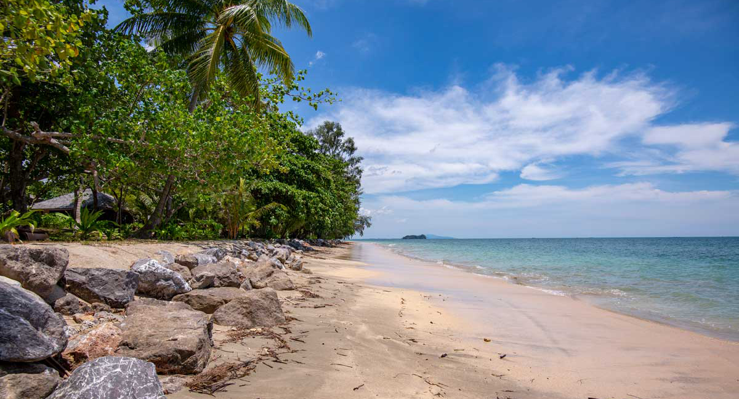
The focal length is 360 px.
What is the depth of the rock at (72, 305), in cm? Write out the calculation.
Edges: (60, 297), (90, 312)
Real span ≈ 32.1 cm
Span in the image = √((90 - 60)² + (312 - 297)²) = 34 px
Distance from the camera = focal length × real span / span in the image = 360 × 32.1 / 34 = 339.9 cm
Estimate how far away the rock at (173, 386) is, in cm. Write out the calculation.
Edges: (159, 381), (187, 381)
Real span ≈ 19.1 cm
Span in the image = 187 - 159 = 28 px
Distance from the camera = focal length × real span / span in the image = 360 × 19.1 / 28 = 245.6 cm
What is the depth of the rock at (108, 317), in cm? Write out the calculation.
Edges: (93, 316), (123, 318)
Real span ≈ 28.8 cm
Span in the image = √((123 - 93)² + (318 - 316)²) = 30 px
Distance from the camera = focal length × real span / span in the image = 360 × 28.8 / 30 = 345.6 cm
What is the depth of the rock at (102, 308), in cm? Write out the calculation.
Edges: (91, 308), (112, 308)
Real span ≈ 21.2 cm
Span in the image = 112 - 91 = 21 px
Distance from the camera = focal length × real span / span in the image = 360 × 21.2 / 21 = 363.4 cm
